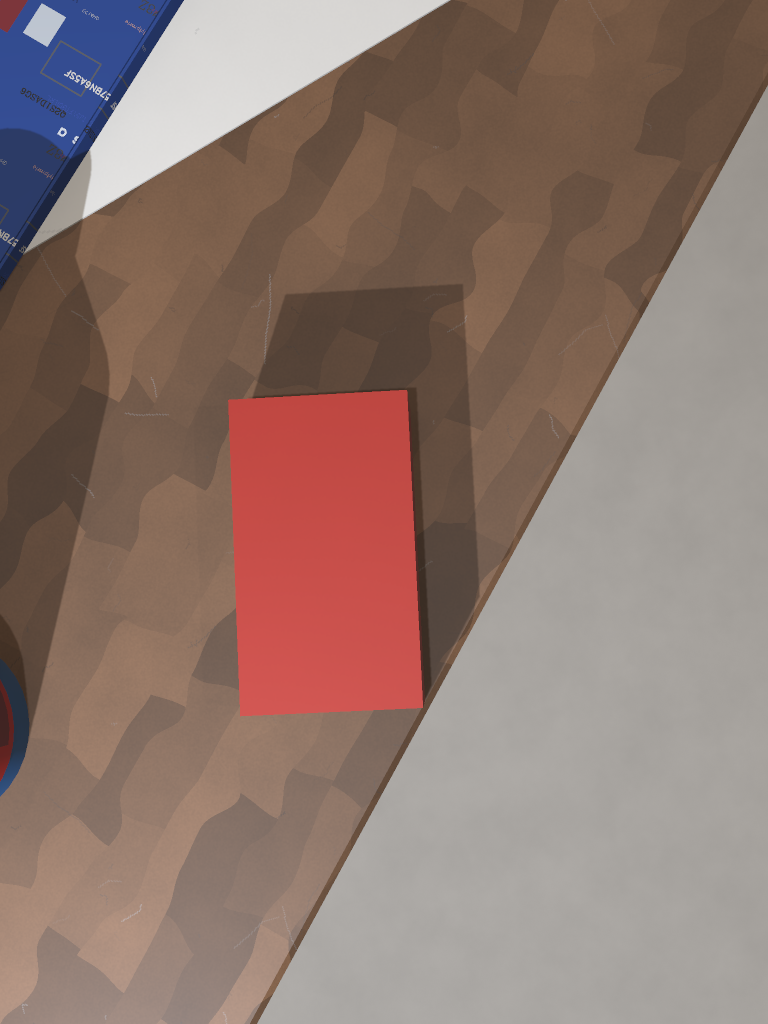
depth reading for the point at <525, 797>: 130.7cm
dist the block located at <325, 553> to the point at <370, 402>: 4.6cm
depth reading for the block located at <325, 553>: 37.8cm
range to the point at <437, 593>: 40.9cm
